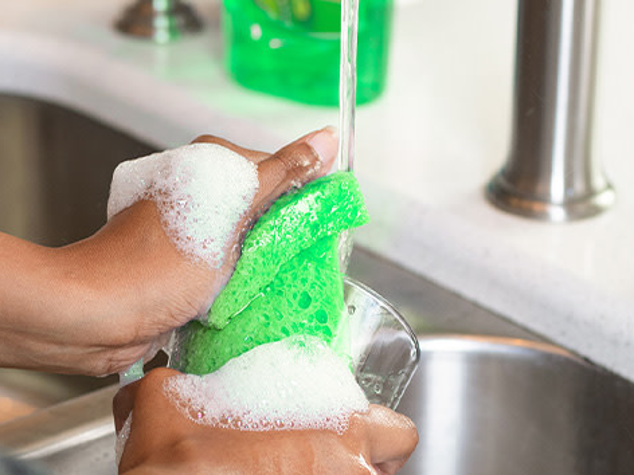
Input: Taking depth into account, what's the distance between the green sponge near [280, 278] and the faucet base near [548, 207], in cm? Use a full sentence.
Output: The distance separating the green sponge near [280, 278] and the faucet base near [548, 207] is roughly 24.7 cm.
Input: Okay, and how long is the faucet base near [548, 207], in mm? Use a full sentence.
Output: The overall length of the faucet base near [548, 207] works out to 66 mm.
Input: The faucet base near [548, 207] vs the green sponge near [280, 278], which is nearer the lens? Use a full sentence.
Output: In this photo, of the faucet base near [548, 207] and the green sponge near [280, 278], the one closer to the camera is the green sponge.
